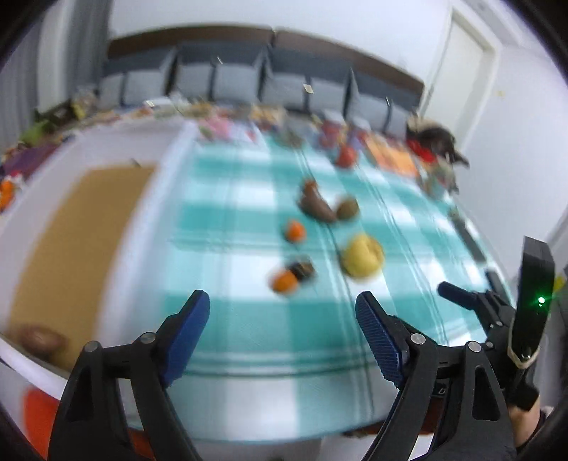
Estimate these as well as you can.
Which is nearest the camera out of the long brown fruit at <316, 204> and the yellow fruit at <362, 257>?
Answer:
yellow fruit
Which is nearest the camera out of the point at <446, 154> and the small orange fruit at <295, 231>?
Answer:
small orange fruit at <295, 231>
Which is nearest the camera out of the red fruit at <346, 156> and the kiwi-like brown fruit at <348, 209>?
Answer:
kiwi-like brown fruit
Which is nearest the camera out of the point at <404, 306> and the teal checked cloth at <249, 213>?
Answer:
point at <404, 306>
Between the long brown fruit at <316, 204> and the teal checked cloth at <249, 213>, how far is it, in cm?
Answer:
11.7
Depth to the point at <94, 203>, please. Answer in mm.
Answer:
303
